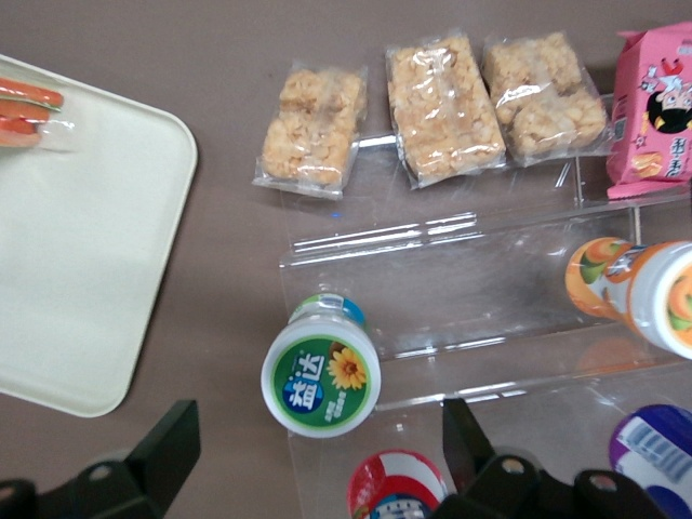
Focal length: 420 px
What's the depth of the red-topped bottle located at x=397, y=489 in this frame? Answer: ~7.3 in
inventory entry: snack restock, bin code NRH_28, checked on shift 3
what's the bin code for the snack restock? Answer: NRH_28
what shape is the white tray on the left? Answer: rectangle with rounded corners
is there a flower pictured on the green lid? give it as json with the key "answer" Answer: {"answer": "yes"}
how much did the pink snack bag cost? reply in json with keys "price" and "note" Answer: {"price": null, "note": "can't tell the price from the photo"}
